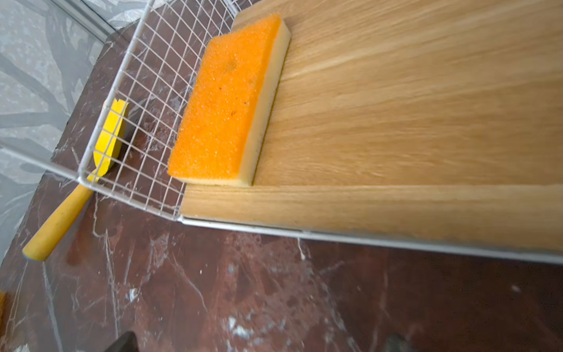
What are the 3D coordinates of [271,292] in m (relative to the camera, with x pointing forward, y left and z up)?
(0.153, 0.007, -0.064)

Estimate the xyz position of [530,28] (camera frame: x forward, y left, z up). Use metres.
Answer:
(0.130, -0.107, 0.059)

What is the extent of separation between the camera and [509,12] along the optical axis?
0.452 feet

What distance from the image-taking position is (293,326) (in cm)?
14.0

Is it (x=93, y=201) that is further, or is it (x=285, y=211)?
(x=93, y=201)

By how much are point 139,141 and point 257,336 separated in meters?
0.248

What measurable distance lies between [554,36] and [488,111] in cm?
3.7

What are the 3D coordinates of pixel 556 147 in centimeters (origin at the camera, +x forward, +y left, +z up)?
(10.9, -10.0, 0.9)

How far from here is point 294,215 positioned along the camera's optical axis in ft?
0.492

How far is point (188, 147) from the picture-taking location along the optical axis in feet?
0.621

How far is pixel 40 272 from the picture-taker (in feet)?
1.019

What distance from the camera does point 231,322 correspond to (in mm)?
158

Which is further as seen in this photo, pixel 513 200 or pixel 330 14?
pixel 330 14

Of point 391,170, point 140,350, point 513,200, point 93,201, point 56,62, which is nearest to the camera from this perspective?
point 513,200

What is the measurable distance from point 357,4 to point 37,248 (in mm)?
382

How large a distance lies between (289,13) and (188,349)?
0.244 m

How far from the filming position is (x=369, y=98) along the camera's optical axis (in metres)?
0.155

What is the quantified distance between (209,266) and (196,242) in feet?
0.080

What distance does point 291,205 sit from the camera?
0.153 m

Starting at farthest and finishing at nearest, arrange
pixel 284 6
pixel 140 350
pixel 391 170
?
pixel 284 6 > pixel 140 350 > pixel 391 170

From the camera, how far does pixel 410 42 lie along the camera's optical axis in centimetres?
15.7

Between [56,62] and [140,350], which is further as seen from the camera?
[56,62]

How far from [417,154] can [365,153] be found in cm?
2.3
